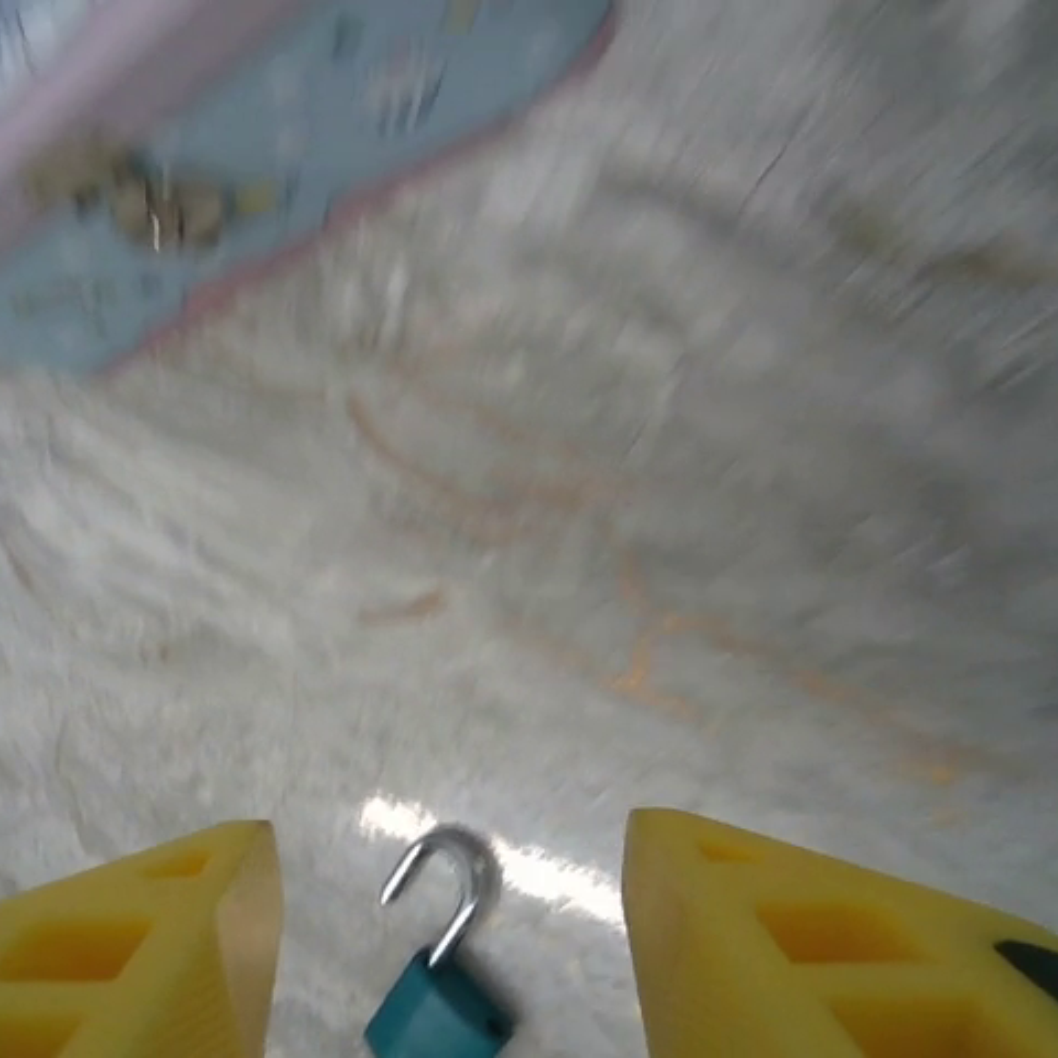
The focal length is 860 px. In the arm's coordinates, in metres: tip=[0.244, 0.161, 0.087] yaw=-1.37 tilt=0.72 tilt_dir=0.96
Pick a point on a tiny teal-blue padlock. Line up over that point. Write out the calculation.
Tiny teal-blue padlock: at (435, 1012)
Going straight down, the gripper lands at: (667, 737)
Gap right in the picture ≈ -0.047 m
Gap up in the picture ≈ -0.058 m
Picture right, in the arm's axes = (cos(yaw), sin(yaw)) = (cos(-1.37), sin(-1.37)) = (0.199, -0.980)
Picture up, in the arm's axes = (-sin(yaw), cos(yaw)) = (0.980, 0.199)
Move = gap right · picture right + gap up · picture up = -0.047 · (0.199, -0.980) + (-0.058) · (0.980, 0.199) = (-0.066, 0.035) m
New position = tip + move = (0.244, 0.161) + (-0.066, 0.035) = (0.178, 0.196) m
Length of the move = √((-0.066)² + 0.035²) = 0.075 m
Lined up before moving (within 0.02 m)? 0.075 ≥ 0.02, so no
